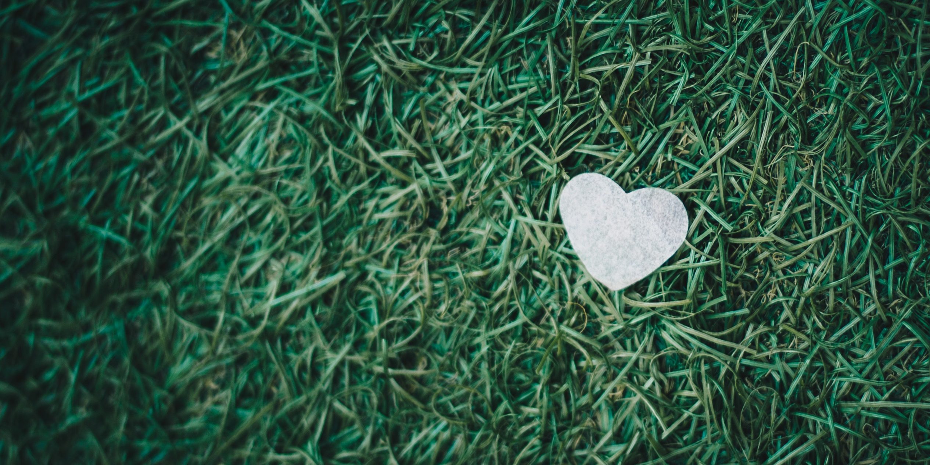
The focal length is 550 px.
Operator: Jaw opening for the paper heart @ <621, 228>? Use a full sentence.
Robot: The paper heart @ <621, 228> measures 40 millimetres across.
